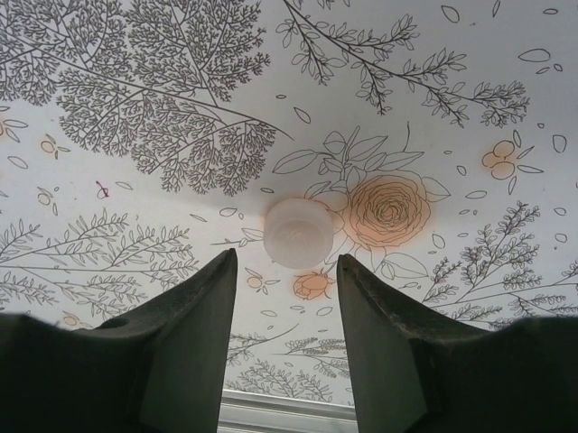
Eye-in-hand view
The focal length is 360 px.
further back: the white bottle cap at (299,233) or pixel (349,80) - The white bottle cap at (299,233)
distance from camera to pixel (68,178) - 16 cm
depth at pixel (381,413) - 8 cm
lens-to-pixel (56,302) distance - 20 cm
